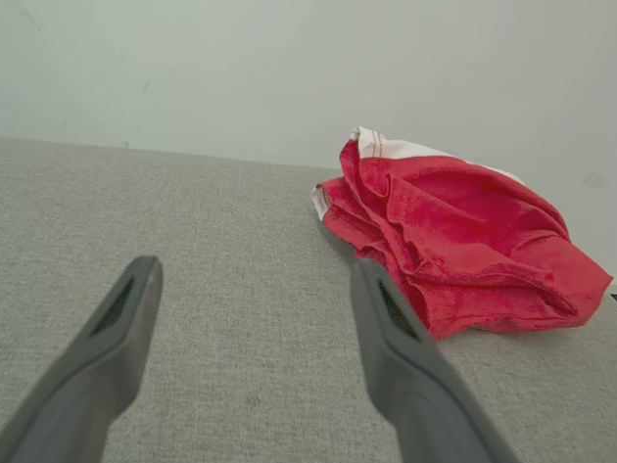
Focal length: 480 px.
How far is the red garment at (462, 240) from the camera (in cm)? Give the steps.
Actual size ≈ 16.2 cm
Edges: (357, 132), (547, 328)
Size in pixels = √((547 − 357)² + (328 − 132)²) = 273 px
Depth = focal length × actual size / size in pixels = 480 × 16.2 / 273 = 28.5 cm
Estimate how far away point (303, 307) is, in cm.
26.9
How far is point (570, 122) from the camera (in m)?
0.72
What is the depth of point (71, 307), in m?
0.24
